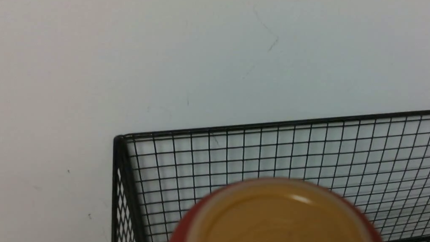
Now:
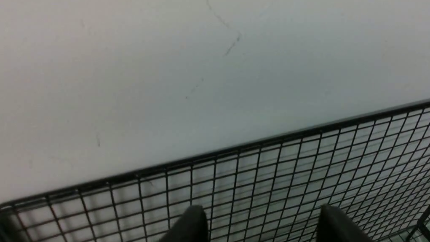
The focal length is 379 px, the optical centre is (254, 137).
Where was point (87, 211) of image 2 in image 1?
[175, 152]
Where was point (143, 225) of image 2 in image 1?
[209, 174]
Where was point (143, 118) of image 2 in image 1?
[215, 87]
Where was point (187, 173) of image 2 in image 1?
[241, 136]
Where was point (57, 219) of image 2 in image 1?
[156, 153]
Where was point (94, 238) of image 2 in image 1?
[176, 177]
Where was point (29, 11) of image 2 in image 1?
[162, 12]
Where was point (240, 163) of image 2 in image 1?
[280, 136]
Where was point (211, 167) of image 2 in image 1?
[258, 134]
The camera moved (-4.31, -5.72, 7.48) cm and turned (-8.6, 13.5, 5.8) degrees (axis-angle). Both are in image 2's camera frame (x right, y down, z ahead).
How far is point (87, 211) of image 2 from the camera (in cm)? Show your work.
Match in image 1: (175, 152)
Lens distortion: small
Corrected for the turn = (175, 152) rotated by (8.6, -13.5, -5.8) degrees = (74, 107)
Disparity in y = 107 - 211 = -104 px
Pixels from centre = 107 - 137 = -30 px
Depth = (focal length × move down - pixels from centre × move ahead) / disparity = (379 × (-5.72) - (-30) × 7.48) / (-104) = (-2167.88 - (-224.4)) / (-104) = -1943.48 / (-104) = 18.7 cm
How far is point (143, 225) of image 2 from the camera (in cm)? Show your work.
Match in image 1: (209, 174)
Lens distortion: small
Corrected for the turn = (209, 174) rotated by (8.6, -13.5, -5.8) degrees = (116, 127)
Disparity in y = 127 - 225 = -98 px
Pixels from centre = 127 - 137 = -10 px
Depth = (focal length × move down - pixels from centre × move ahead) / disparity = (379 × (-5.72) - (-10) × 7.48) / (-98) = (-2167.88 - (-74.8)) / (-98) = -2093.08 / (-98) = 21.4 cm
